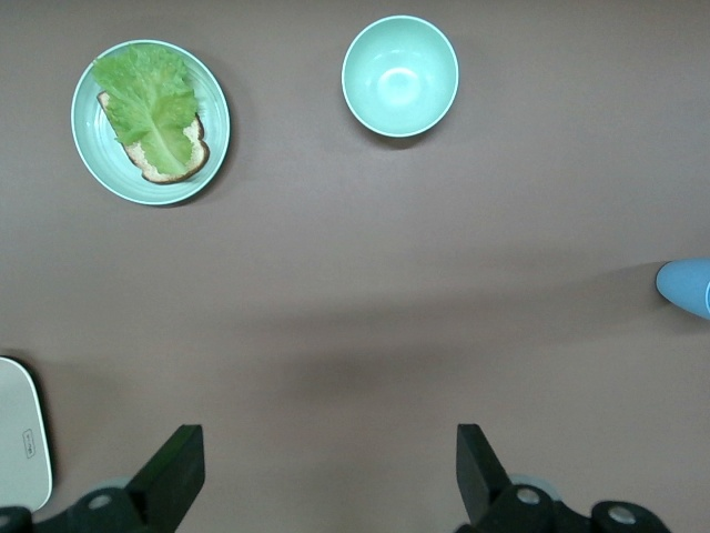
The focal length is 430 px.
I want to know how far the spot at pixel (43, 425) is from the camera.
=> About 60.2 centimeters.
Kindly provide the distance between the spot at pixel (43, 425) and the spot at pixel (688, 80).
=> Around 97.7 centimeters, point to point.
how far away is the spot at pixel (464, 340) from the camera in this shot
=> Roughly 58.9 centimeters.
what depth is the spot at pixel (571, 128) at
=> About 54.8 centimeters.
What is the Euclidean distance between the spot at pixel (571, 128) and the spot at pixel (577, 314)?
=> 24.6 centimeters
